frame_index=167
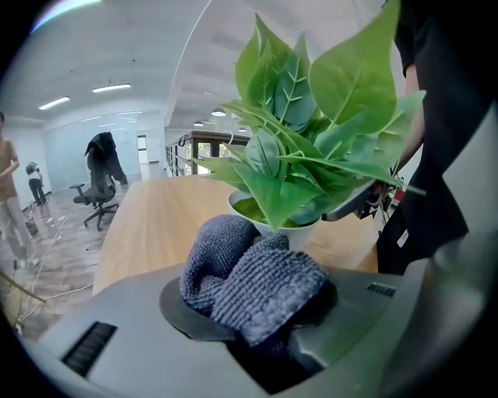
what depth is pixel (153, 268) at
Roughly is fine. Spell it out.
thirteen centimetres
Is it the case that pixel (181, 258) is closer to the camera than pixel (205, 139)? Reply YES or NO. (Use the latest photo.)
YES
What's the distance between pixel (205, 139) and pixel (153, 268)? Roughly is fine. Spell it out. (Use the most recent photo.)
seventy-eight centimetres
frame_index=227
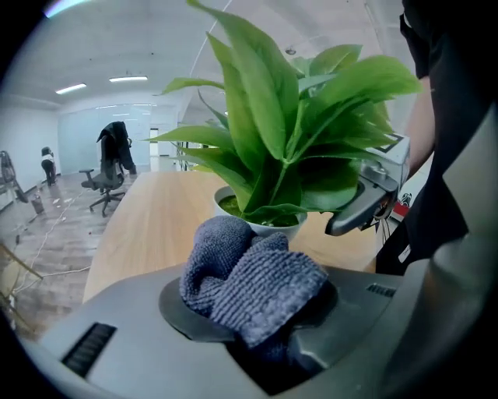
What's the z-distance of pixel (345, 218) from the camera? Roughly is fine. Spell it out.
ten centimetres
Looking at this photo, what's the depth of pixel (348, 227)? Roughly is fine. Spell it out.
ten centimetres
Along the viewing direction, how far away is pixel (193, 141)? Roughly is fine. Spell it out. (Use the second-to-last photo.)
sixty-seven centimetres
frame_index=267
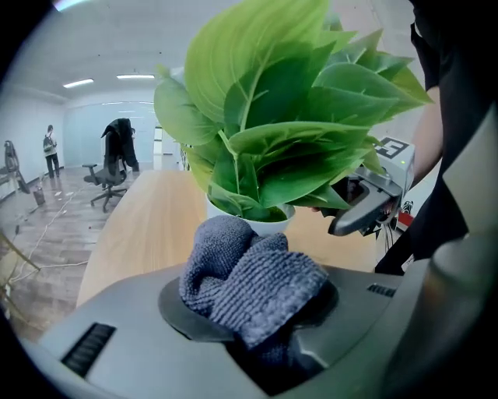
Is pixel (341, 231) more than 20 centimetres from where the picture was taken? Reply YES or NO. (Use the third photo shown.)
NO
